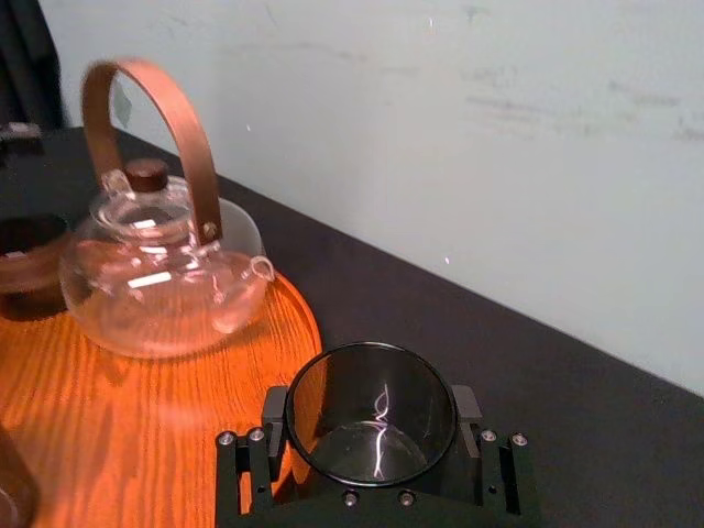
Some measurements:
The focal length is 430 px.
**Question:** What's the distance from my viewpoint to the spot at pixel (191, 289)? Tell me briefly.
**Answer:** Estimated at 28.0 centimetres.

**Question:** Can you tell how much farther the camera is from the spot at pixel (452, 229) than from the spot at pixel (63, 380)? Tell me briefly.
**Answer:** The spot at pixel (452, 229) is 10.8 centimetres farther back.

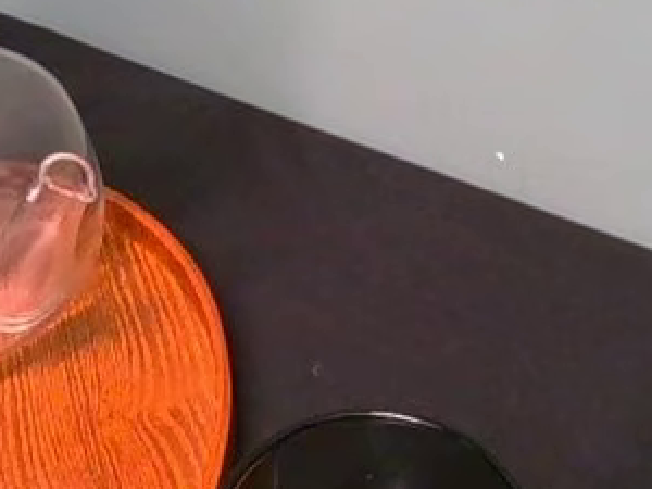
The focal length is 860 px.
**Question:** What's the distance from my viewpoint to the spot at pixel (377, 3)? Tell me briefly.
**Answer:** Estimated at 38.4 centimetres.

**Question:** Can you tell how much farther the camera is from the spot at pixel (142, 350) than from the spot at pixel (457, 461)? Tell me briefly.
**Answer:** The spot at pixel (142, 350) is 11.1 centimetres farther back.

